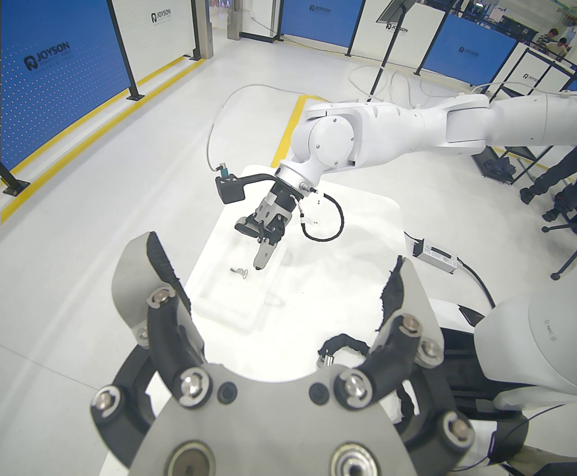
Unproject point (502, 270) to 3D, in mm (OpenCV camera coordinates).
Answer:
(1681, 212, 1493)

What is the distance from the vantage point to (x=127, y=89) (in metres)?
2.23

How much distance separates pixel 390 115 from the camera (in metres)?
0.35

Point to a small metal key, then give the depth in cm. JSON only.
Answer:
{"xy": [239, 271], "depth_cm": 55.1}

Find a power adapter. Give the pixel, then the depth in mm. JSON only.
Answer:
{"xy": [435, 255], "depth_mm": 1399}

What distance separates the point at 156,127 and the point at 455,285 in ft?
9.03

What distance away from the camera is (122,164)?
1.65 m

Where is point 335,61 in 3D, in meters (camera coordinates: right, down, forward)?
(1.061, -3.247, 3.717)

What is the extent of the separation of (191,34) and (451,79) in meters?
4.78

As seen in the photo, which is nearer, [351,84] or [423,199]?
[423,199]

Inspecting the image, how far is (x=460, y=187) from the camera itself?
6.604 feet

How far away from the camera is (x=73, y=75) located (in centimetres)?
154.6

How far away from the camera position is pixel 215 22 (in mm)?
3725

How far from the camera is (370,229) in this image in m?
0.70

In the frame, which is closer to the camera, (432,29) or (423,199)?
(423,199)

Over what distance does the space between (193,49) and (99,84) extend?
1791mm

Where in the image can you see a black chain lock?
(335, 350)

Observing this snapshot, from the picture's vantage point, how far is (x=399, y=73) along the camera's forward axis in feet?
12.37

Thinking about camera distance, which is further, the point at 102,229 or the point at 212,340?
the point at 102,229

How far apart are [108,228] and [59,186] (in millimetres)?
617
